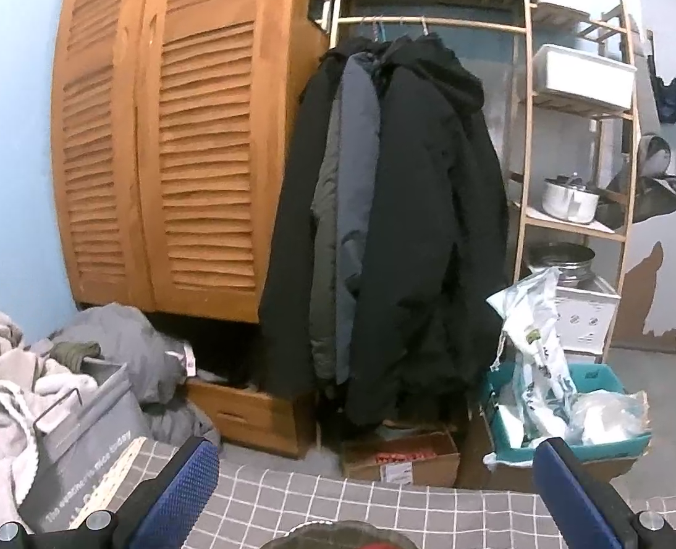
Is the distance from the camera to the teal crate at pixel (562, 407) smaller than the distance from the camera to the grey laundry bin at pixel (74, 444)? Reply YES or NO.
NO

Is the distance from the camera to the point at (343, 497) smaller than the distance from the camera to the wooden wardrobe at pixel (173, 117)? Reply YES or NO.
YES

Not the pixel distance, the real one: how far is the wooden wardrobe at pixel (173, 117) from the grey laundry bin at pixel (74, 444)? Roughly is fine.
It's about 67 centimeters.

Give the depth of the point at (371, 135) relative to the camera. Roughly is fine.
Roughly 64 centimeters.

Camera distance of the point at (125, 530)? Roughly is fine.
Estimated at 6 centimeters.

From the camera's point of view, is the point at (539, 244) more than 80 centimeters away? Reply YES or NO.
YES

